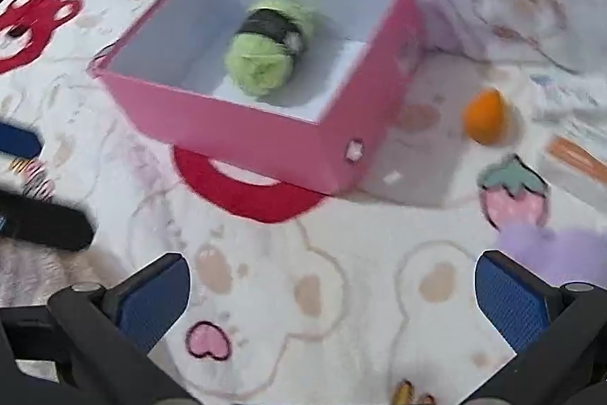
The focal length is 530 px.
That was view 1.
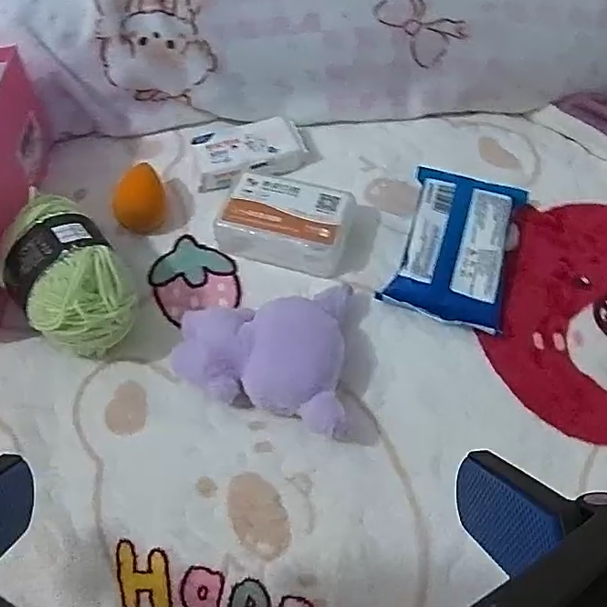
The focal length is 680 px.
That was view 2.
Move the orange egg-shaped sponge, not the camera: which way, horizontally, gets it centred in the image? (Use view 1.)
left

